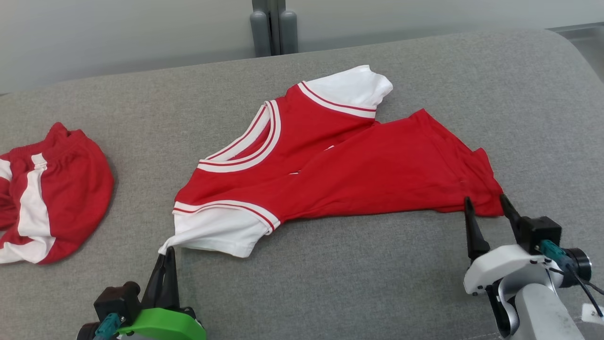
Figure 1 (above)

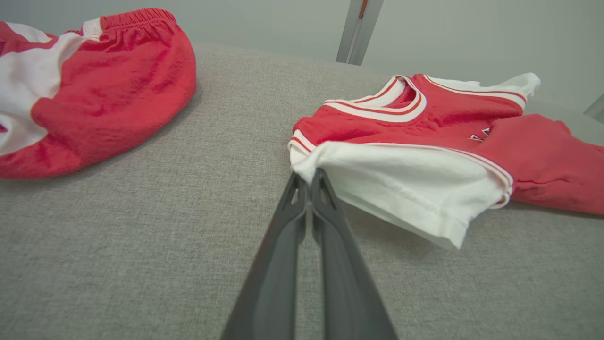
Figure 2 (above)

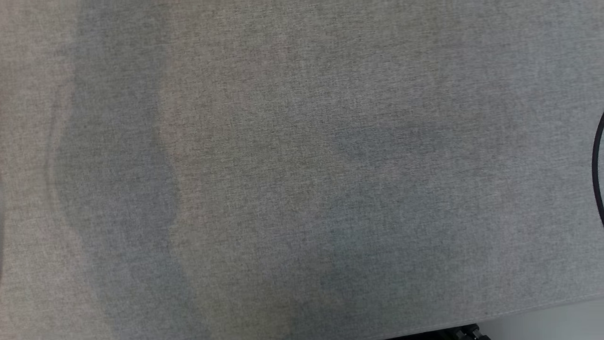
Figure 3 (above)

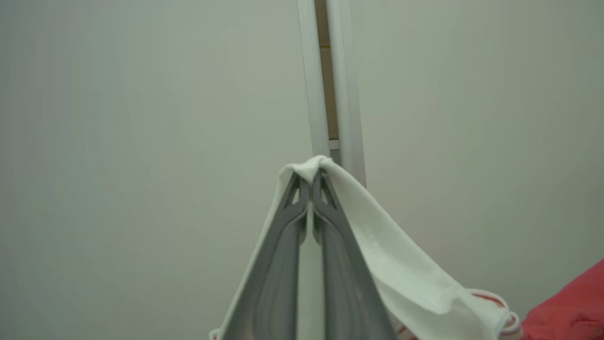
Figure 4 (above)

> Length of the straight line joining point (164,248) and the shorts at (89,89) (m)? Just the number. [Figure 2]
0.128
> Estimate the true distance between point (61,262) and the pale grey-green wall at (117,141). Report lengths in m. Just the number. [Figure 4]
0.196
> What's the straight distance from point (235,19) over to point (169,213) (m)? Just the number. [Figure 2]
0.615
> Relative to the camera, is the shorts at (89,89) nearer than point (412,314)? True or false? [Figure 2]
false
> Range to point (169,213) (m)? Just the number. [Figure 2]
0.143
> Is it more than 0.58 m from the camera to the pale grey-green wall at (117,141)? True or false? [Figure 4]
false
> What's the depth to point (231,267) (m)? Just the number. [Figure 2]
0.129
